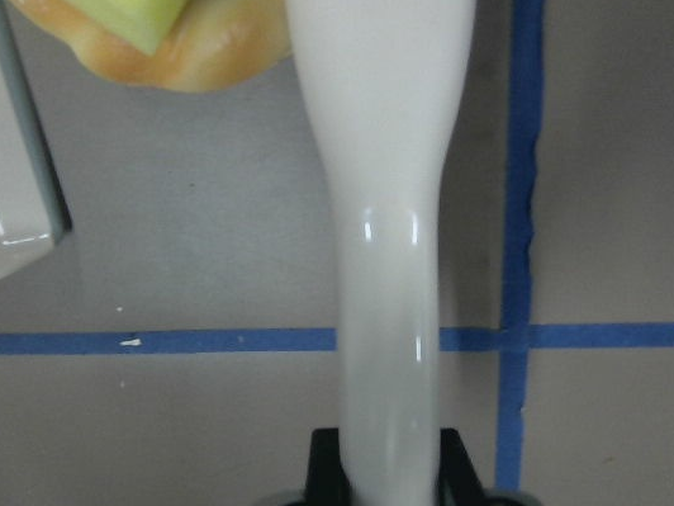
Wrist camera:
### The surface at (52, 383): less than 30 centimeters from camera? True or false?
true

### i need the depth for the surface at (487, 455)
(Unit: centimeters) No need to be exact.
23 centimeters

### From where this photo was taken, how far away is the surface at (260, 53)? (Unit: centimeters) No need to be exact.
14 centimeters

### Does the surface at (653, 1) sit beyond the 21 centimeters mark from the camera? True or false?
false

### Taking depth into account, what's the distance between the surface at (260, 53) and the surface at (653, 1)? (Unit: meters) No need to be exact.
0.11 meters

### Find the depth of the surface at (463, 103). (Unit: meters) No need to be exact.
0.18 meters

